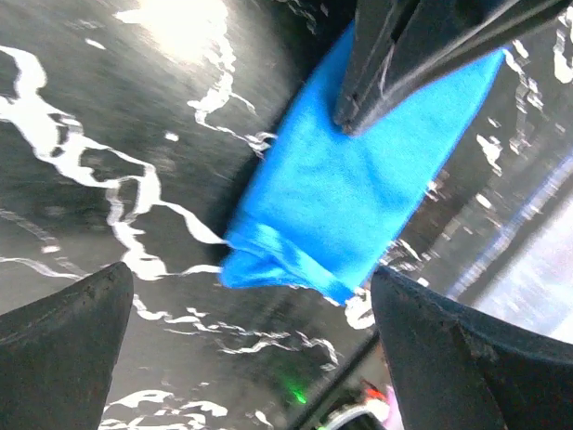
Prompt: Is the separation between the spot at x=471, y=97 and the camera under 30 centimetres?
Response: Yes.

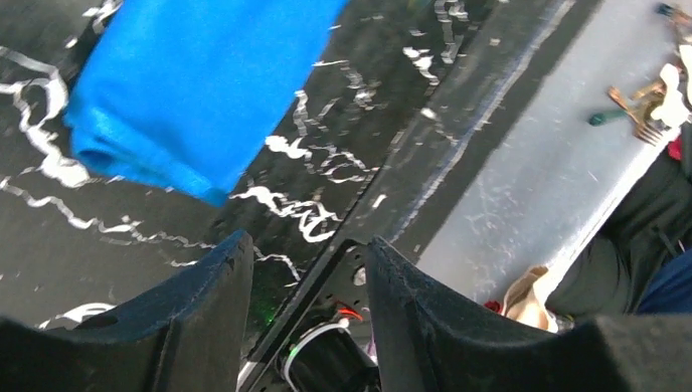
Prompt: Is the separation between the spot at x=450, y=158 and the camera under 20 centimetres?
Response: No.

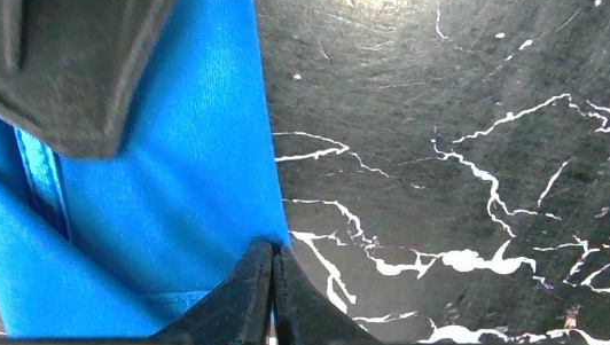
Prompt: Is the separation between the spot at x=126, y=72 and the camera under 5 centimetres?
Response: No.

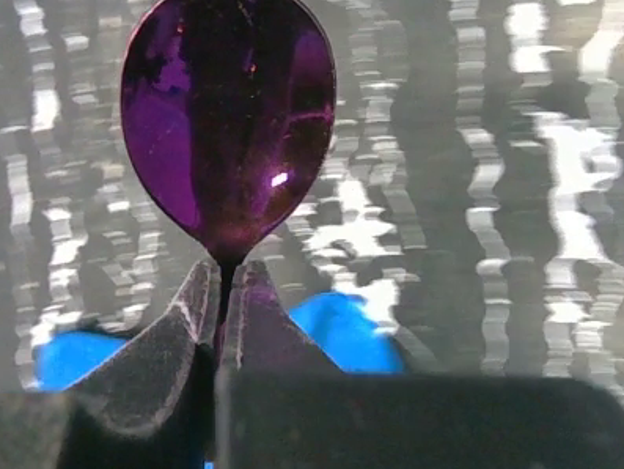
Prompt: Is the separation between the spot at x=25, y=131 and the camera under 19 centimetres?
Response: No.

